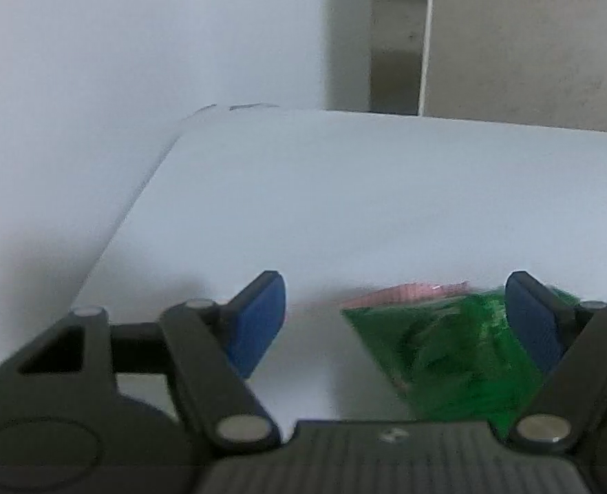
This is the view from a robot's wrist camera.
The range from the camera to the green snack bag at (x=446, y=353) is 0.17m.
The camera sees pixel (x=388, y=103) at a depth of 0.47m.
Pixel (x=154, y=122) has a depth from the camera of 0.45m.
